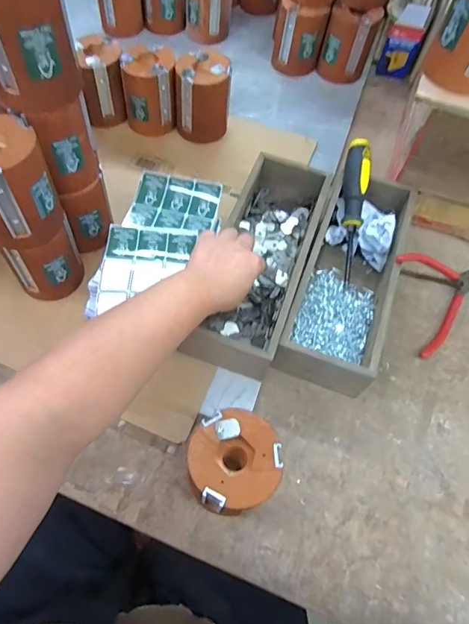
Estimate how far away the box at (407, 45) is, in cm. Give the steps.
Edge pixels: (416, 4), (389, 77)
Actual span ≈ 13.2 cm
Span in pixels = √((416 − 389)² + (77 − 4)²) = 78 px
Focal length ≈ 420 px
Distance from the camera = focal length × actual span ÷ span in pixels = 420 × 13.2 ÷ 78 = 71.1 cm
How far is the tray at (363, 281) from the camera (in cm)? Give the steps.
Edge pixels: (386, 182), (318, 386)
Actual span ≈ 25.8 cm
Span in pixels = √((386 − 318)² + (386 − 182)²) = 215 px
Distance from the camera = focal length × actual span ÷ span in pixels = 420 × 25.8 ÷ 215 = 50.4 cm
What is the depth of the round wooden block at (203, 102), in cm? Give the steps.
Edge pixels: (203, 50), (203, 144)
Actual span ≈ 14.1 cm
Span in pixels = 144 − 50 = 94 px
Distance from the camera = focal length × actual span ÷ span in pixels = 420 × 14.1 ÷ 94 = 63.0 cm
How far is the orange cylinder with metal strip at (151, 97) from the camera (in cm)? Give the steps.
Edge pixels: (147, 48), (147, 137)
Actual span ≈ 13.4 cm
Span in pixels = 137 − 48 = 89 px
Distance from the camera = focal length × actual span ÷ span in pixels = 420 × 13.4 ÷ 89 = 63.2 cm
